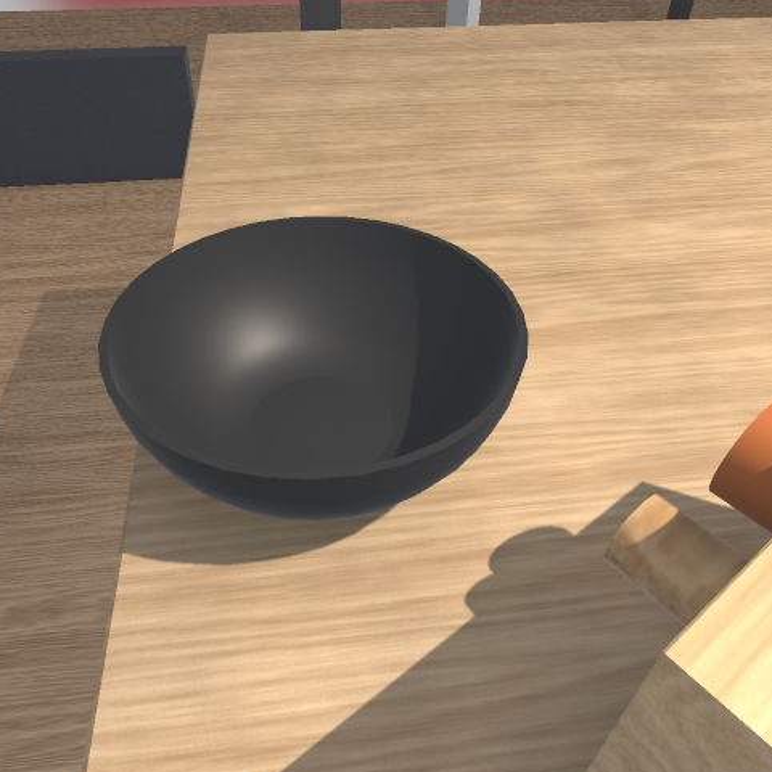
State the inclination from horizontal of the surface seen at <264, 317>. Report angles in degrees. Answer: ~49°
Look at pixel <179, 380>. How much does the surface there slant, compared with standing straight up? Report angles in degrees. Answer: ~41°
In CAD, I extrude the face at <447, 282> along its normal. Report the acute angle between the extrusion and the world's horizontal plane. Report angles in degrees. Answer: ~17°
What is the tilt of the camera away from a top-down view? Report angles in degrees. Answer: ~48°
